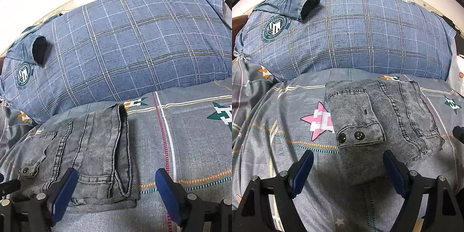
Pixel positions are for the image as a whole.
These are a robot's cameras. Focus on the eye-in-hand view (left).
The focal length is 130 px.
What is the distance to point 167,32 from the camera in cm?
39.9

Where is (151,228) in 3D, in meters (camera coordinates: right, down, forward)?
(0.040, 0.121, 0.106)

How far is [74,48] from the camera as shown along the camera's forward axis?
1.601ft

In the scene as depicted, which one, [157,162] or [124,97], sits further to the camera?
[124,97]

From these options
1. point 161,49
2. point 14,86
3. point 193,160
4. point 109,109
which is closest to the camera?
point 193,160

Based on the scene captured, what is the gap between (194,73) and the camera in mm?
415

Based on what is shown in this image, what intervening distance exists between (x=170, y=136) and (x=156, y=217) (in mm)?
153

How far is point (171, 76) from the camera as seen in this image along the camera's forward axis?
0.449 m

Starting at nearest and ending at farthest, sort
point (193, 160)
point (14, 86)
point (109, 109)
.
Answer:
point (193, 160), point (109, 109), point (14, 86)

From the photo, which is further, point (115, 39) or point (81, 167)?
point (115, 39)

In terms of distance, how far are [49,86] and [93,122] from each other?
0.398 metres

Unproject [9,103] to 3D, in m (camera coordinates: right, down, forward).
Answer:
(-0.616, -0.091, 0.602)

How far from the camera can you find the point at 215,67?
0.379m

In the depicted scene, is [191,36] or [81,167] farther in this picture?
[191,36]

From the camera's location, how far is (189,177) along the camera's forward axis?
14.6 centimetres

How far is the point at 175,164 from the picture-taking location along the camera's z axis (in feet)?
0.569

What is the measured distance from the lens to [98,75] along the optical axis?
19.80 inches

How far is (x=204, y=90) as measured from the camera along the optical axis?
36.6 cm

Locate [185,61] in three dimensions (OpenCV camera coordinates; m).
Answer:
(0.246, -0.203, 0.411)

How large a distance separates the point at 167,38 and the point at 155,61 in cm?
10.7

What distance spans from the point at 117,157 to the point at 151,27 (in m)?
0.468

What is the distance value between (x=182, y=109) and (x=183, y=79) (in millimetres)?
191

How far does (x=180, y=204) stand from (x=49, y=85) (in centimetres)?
61.8
